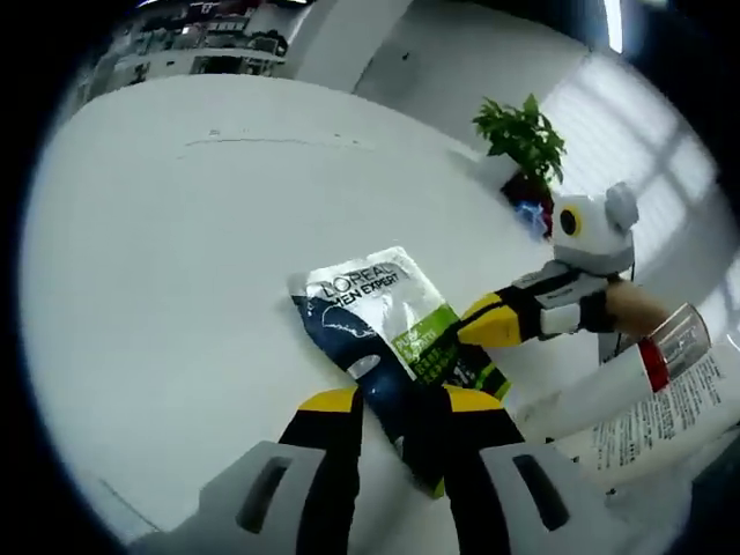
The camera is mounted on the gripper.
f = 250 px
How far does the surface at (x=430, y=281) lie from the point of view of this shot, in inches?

9

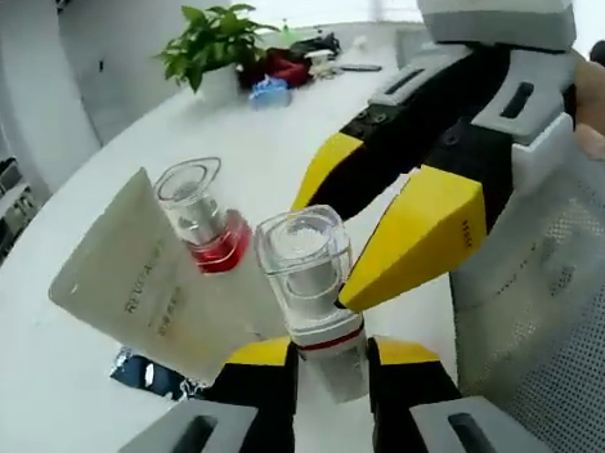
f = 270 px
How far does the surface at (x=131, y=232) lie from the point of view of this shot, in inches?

3

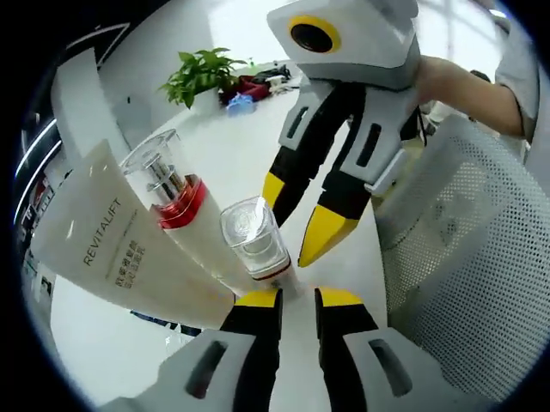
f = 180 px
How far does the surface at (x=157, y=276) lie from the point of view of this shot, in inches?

3

